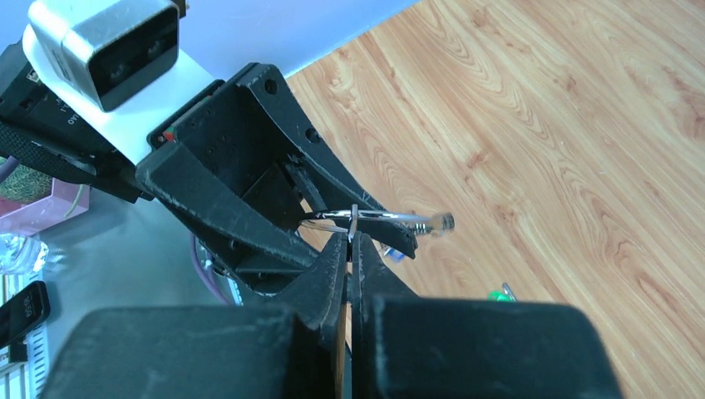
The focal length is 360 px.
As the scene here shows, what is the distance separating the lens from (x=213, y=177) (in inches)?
6.13

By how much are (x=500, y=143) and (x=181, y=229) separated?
0.53 metres

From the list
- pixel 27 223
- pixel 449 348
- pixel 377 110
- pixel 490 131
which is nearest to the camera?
pixel 449 348

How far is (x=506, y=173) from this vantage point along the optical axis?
50.3 cm

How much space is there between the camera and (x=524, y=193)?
1.603 ft

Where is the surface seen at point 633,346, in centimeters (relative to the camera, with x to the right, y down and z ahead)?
(32.4, 17.0, 40.3)

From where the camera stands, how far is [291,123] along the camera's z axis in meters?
0.18

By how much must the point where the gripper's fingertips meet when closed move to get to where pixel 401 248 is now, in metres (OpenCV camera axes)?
(0.035, 0.010, 0.047)

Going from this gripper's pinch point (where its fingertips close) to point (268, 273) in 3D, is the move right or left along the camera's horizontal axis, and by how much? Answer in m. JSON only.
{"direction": "left", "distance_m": 0.040}

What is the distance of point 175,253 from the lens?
591mm

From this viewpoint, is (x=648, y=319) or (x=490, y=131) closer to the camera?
(x=648, y=319)

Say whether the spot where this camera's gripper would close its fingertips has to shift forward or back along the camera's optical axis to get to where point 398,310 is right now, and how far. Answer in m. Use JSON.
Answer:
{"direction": "back", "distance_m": 0.115}

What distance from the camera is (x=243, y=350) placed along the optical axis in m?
0.03

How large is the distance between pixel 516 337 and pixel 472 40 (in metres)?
0.65

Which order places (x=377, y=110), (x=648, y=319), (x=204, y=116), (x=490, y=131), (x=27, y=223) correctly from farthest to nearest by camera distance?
(x=27, y=223) > (x=377, y=110) > (x=490, y=131) > (x=648, y=319) > (x=204, y=116)

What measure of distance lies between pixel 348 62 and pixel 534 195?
38.2cm

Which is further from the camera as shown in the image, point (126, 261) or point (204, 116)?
point (126, 261)

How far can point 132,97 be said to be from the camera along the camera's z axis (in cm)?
15.7

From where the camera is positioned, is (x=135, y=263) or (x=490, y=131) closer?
(x=490, y=131)

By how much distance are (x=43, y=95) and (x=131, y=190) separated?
10.4 cm

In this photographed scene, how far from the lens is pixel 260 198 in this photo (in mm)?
199

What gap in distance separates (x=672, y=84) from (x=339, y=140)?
477mm

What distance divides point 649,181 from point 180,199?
1.811 feet

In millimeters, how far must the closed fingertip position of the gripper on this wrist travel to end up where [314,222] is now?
81

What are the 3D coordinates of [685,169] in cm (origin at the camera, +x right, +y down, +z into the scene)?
(42.8, -3.5, 44.9)

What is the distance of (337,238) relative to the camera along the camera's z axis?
0.432 feet

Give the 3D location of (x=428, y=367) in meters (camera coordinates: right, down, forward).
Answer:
(0.007, 0.015, 0.030)
